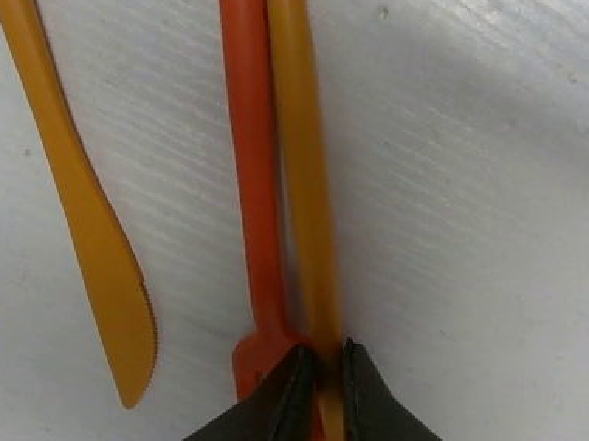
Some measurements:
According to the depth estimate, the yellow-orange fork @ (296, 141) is 5.1 in from the camera.
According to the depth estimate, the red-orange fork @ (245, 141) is 5.2 in from the camera.
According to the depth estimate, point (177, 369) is 6.2 in from the camera.
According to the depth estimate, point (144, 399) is 6.3 in from the camera.
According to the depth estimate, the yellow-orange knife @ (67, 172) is 5.5 in from the camera.
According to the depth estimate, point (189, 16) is 5.1 in from the camera.
